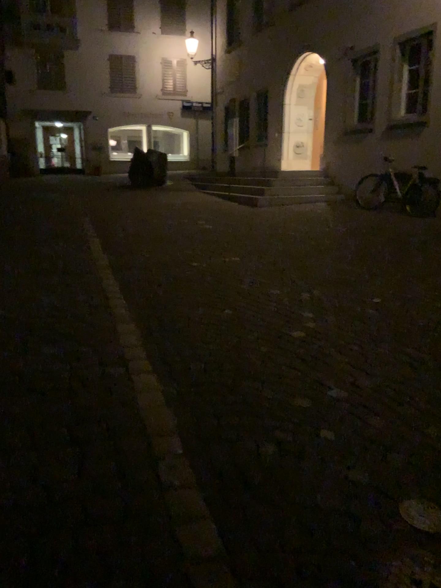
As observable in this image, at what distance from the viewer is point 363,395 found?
2686mm

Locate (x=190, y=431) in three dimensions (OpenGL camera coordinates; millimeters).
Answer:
(-139, -695, -2359)

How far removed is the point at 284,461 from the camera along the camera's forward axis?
2129 millimetres

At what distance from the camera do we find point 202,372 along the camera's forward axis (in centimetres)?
295

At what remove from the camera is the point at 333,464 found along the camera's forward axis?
83.5 inches

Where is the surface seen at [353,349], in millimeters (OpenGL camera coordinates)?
(901, -414, -3289)

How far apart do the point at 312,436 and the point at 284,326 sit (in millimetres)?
1406

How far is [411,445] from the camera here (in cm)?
224

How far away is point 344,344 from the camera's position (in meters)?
3.36

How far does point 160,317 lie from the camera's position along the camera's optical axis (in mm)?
3859

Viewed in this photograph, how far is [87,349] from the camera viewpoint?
10.4ft

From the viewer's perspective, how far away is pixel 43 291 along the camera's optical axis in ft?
14.1

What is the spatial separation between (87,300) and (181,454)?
227 cm

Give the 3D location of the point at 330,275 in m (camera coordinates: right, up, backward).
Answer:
(1.13, 0.12, -4.98)

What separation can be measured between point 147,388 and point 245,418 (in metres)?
0.59
